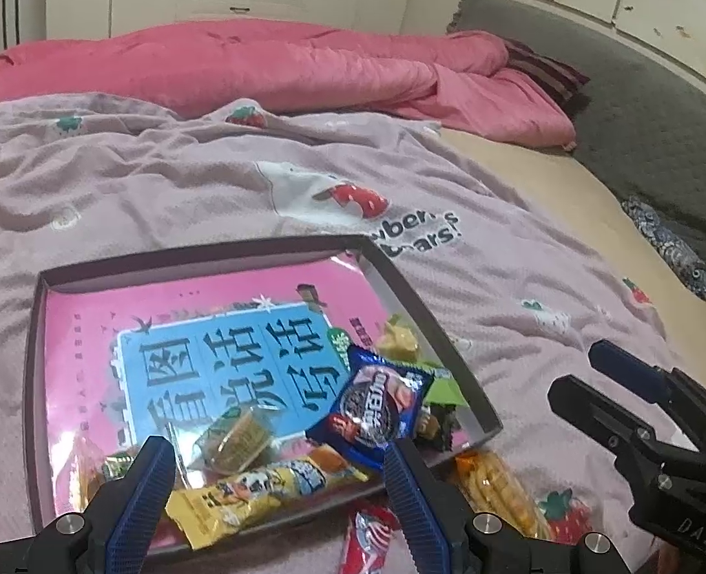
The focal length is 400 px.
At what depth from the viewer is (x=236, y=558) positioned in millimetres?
173

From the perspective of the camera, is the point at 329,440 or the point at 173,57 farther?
the point at 173,57

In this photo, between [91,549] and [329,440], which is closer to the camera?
[91,549]

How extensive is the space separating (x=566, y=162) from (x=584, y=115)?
0.35 meters

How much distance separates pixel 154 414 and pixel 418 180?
18.23 inches

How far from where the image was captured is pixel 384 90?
848 millimetres

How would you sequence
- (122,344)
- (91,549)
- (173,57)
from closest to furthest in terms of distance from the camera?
(91,549)
(122,344)
(173,57)

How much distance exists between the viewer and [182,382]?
24.3 centimetres

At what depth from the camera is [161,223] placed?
1.151 ft

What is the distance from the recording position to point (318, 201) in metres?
0.44

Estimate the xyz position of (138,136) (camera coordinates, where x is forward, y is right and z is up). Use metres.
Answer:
(0.470, -0.285, 0.221)

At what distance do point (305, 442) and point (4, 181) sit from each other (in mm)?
406

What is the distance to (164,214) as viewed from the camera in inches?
14.18

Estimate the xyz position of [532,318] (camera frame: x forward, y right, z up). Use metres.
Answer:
(0.387, 0.189, -0.028)

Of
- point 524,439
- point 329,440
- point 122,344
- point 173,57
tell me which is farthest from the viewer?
point 173,57

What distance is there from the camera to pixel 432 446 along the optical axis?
0.25m

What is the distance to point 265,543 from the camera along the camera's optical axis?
18.5 centimetres

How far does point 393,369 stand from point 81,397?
204 millimetres

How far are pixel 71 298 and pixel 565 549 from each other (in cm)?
33.5

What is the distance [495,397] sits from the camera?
1.013ft

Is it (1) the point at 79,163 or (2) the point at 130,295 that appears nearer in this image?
(2) the point at 130,295

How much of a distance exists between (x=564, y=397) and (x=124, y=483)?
0.17m

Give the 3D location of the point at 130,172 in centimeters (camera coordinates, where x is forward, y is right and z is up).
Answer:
(40.2, -25.1, 14.3)
